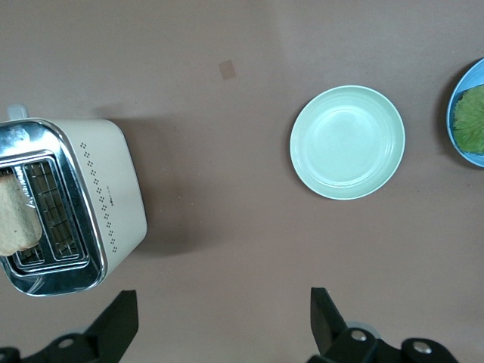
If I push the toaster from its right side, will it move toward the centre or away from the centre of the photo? Away from the centre
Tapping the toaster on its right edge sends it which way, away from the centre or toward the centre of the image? Away from the centre
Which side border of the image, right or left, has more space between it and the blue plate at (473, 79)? Left
